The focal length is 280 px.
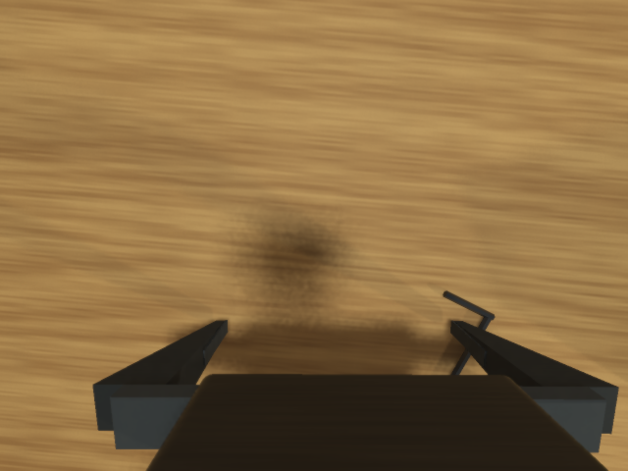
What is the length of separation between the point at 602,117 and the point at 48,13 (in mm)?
245

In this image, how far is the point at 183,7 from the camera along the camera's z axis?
0.120 metres

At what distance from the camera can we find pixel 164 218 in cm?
12.8

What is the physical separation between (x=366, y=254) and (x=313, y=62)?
0.288 ft

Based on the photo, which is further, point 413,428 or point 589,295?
point 589,295

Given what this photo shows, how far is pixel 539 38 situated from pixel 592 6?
2.5 cm

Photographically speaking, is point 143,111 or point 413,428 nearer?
point 413,428

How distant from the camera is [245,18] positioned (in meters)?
0.120

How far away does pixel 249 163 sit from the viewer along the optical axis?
0.125m

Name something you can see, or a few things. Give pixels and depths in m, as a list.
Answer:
- hex key [483, 325]: 0.128 m

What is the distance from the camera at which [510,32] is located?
11.9cm

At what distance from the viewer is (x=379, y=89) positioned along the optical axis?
12.2cm

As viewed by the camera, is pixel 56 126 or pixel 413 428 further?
pixel 56 126

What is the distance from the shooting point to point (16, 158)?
127 mm

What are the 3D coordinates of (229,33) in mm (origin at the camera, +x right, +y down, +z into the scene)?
(-37, -87, 120)

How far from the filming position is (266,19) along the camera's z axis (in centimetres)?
12.0

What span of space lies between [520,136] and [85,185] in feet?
0.644

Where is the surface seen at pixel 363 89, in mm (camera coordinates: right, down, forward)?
(22, -64, 122)
